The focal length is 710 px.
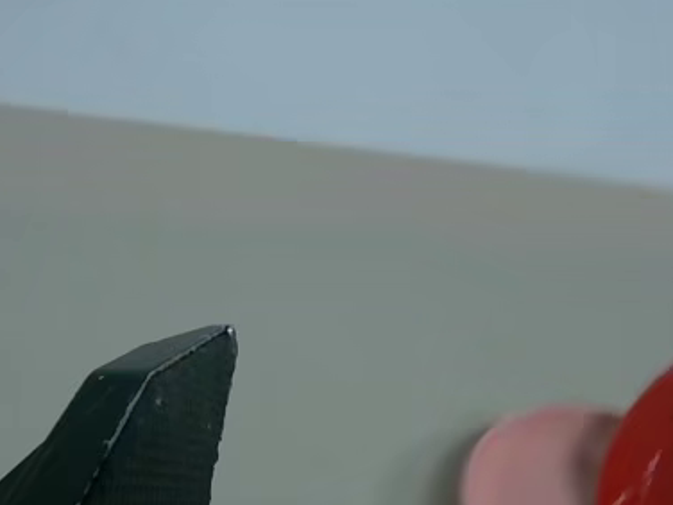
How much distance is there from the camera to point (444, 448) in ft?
1.108

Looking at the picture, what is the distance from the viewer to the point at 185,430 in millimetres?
84

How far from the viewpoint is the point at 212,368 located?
0.094 metres

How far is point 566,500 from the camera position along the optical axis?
32.1 centimetres

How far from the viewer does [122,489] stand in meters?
0.067

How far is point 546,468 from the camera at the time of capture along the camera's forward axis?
0.336 m

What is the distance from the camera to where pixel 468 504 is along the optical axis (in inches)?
11.48

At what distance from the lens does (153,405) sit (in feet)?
0.245
